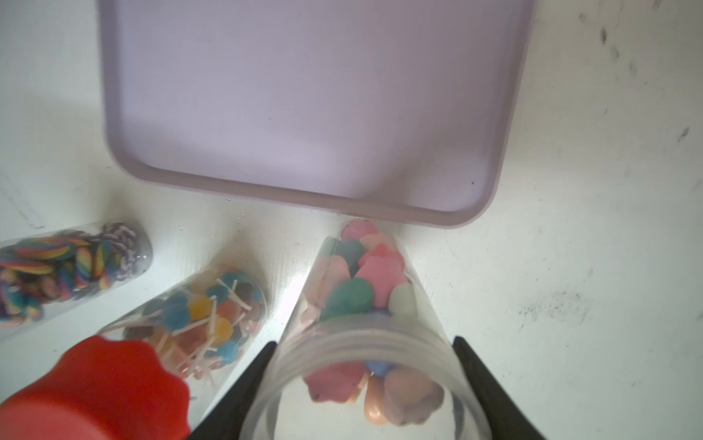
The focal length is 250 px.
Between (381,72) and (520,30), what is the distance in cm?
10.2

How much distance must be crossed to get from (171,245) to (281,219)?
4.14 inches

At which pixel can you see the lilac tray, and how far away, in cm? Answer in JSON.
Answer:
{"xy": [266, 190], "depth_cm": 20.0}

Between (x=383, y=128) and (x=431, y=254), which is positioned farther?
(x=431, y=254)

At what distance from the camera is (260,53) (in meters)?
0.18

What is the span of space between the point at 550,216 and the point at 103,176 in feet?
1.23

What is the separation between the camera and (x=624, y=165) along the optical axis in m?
0.19

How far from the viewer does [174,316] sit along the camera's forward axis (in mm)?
148

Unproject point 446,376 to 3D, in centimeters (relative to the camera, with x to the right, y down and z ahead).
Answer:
(2.3, 3.9, 6.5)

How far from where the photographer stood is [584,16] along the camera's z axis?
0.565 ft

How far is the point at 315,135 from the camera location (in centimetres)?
19.0

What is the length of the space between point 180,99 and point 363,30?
0.15m

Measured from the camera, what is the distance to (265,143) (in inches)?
7.65

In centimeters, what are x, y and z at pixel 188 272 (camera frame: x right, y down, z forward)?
(-15.4, 4.8, 22.4)

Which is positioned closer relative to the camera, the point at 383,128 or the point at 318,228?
the point at 383,128

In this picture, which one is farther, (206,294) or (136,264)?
(136,264)

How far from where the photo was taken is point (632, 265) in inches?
7.91

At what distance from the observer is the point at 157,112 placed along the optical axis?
0.644ft

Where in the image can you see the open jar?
(418, 327)
